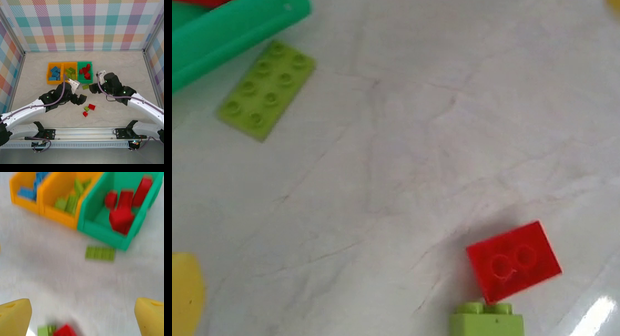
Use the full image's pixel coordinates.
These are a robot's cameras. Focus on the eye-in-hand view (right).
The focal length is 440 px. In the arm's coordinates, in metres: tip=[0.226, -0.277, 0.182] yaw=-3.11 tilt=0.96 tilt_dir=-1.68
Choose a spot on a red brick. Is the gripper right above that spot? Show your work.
Red brick: pixel (514, 259)
Spot straight below the gripper: (362, 317)
Error right in the image ≈ 0.081 m
Error up in the image ≈ 0.028 m
Image right, in the arm's axes = (cos(yaw), sin(yaw)) = (cos(-3.11), sin(-3.11)) = (-1.000, -0.032)
Image up, in the arm's axes = (-sin(yaw), cos(yaw)) = (0.032, -1.000)
Move = error right * image right + error up * image up = 0.081 * (-1.000, -0.032) + 0.028 * (0.032, -1.000) = (-0.080, -0.031) m
Goal = tip + move = (0.226, -0.277) + (-0.080, -0.031) = (0.146, -0.308) m
Length of the move = sqrt((-0.080)^2 + (-0.031)^2) = 0.086 m
Lined up (within 0.02 m)? 0.086 >= 0.02, so no
